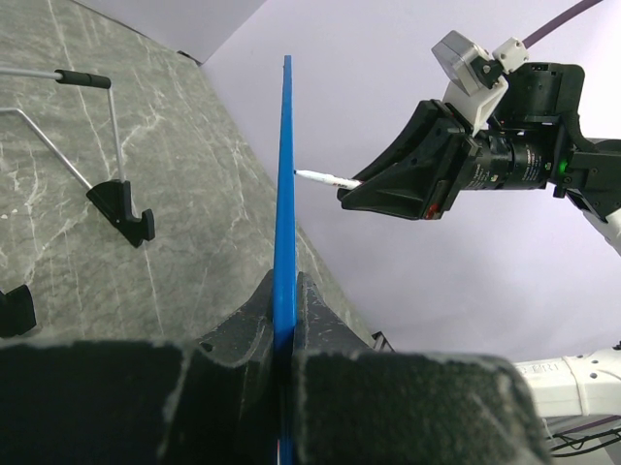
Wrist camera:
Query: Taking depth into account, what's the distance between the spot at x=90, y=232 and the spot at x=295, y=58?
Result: About 59.1 centimeters apart.
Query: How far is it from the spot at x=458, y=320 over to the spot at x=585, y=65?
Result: It comes to 49.6 centimeters.
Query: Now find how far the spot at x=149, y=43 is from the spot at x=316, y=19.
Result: roughly 32.5 centimeters
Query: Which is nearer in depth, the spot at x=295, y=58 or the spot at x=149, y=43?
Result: Going with the spot at x=149, y=43.
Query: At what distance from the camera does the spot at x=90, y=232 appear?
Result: That's 35.3 centimeters.
